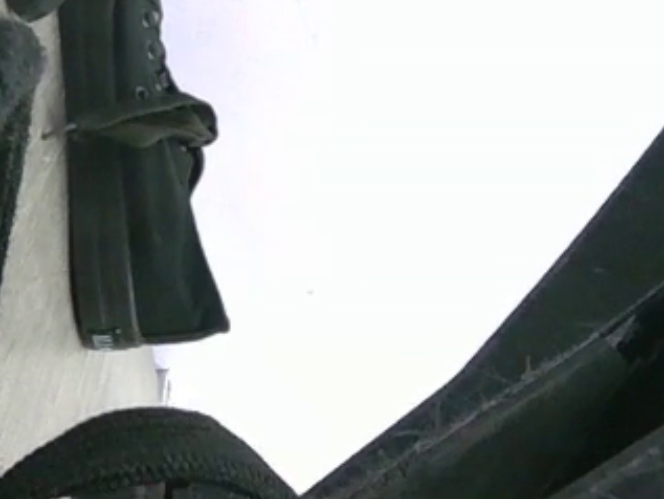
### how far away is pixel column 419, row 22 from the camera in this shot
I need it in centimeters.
Close to 66.5cm.

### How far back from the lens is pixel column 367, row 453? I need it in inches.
Its depth is about 4.9in.

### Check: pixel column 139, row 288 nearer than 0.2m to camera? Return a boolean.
false

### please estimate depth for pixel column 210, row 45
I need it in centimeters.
Somewhere near 65.0cm.

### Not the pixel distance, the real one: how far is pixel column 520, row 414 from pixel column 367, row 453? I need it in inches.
Approximately 0.9in.

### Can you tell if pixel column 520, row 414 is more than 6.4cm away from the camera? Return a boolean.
true

